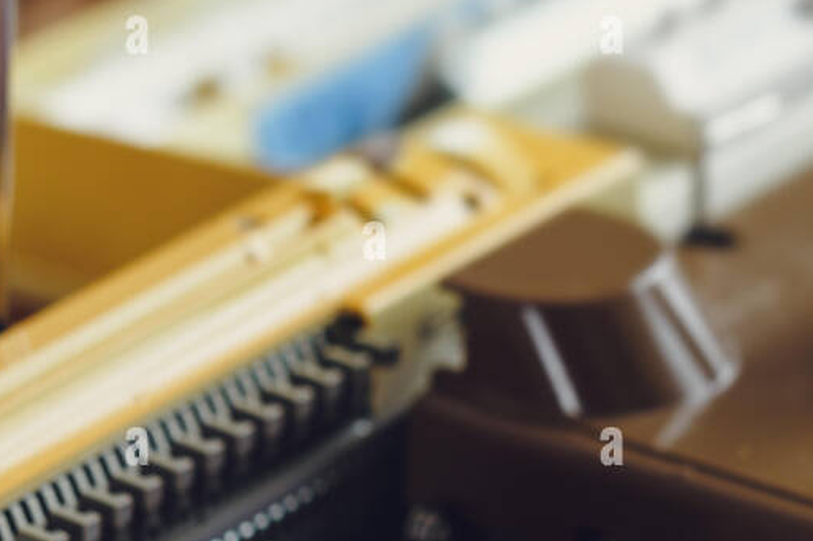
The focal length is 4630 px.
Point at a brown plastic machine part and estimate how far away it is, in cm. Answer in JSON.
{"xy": [589, 321], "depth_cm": 63.4}
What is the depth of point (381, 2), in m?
0.781
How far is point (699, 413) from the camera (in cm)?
63.8
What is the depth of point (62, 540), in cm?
60.2
